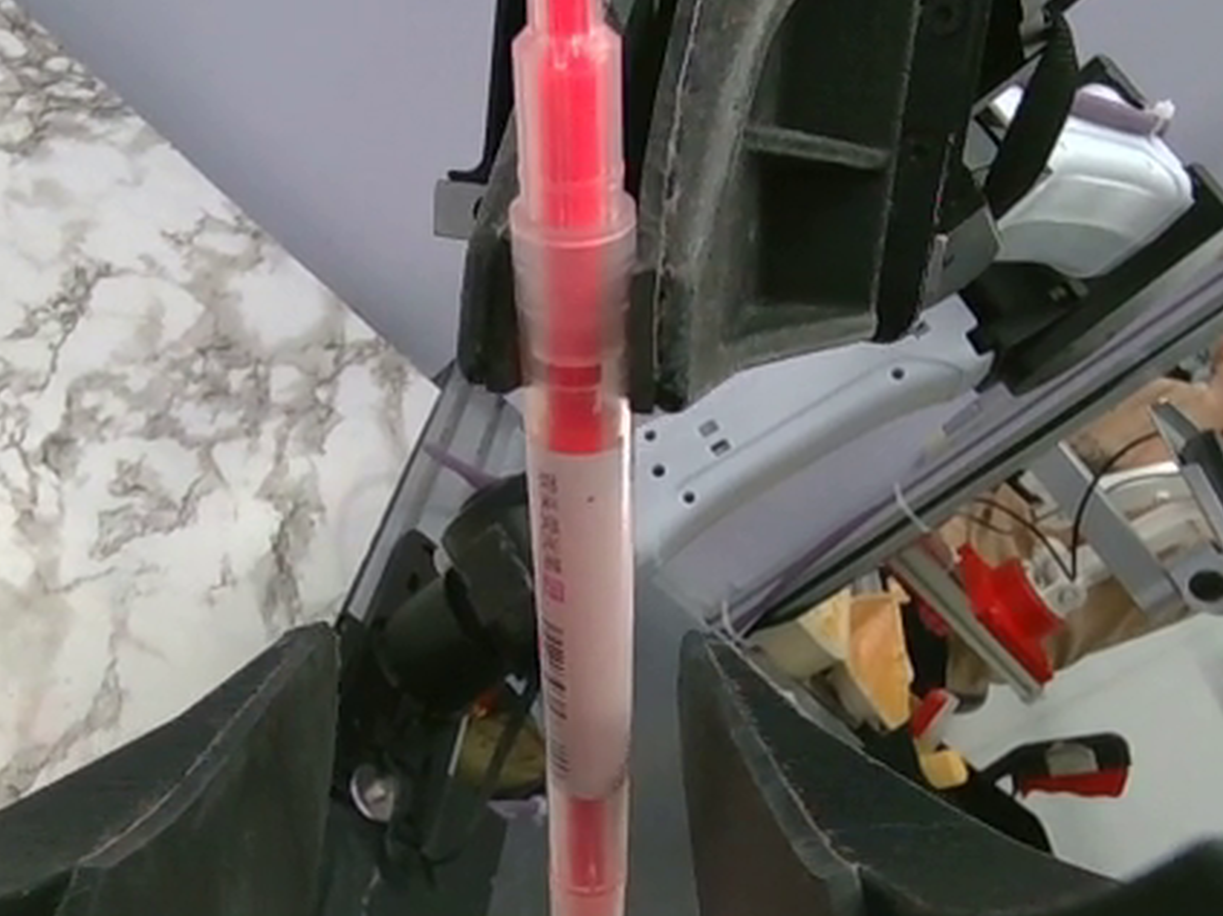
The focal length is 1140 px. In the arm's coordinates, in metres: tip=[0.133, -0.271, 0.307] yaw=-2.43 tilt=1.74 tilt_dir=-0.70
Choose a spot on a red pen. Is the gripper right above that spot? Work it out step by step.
Red pen: at (571, 215)
Spot straight below the gripper: below the picture
Error right in the picture ≈ -0.042 m
Error up in the picture ≈ -0.023 m (as if seen from straight overhead; perspective puts the point's pixel above the landing spot)
Picture right, in the arm's axes = (cos(yaw), sin(yaw)) = (cos(-2.43), sin(-2.43)) = (-0.757, -0.653)
Picture up, in the arm's axes = (-sin(yaw), cos(yaw)) = (0.653, -0.757)
Move = error right · picture right + error up · picture up = -0.042 · (-0.757, -0.653) + (-0.023) · (0.653, -0.757) = (0.017, 0.045) m
Goal = tip + move = (0.133, -0.271) + (0.017, 0.045) = (0.150, -0.226) m
Length of the move = √(0.017² + 0.045²) = 0.048 m
Lined up (within 0.02 m)? 0.048 ≥ 0.02, so no
